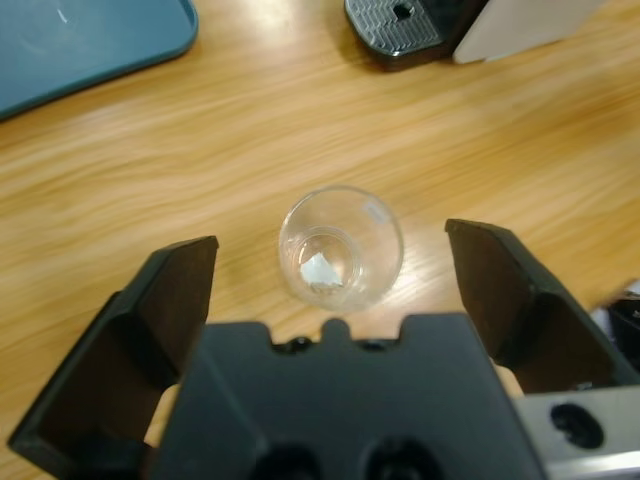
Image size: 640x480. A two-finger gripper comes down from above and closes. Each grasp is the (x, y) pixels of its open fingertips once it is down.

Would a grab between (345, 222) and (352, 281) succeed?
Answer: No

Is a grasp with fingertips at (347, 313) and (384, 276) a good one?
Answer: No

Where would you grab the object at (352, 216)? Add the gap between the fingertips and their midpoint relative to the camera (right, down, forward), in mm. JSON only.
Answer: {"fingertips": [[344, 239], [371, 181]], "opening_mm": 53, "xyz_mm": [24, -38, 227]}

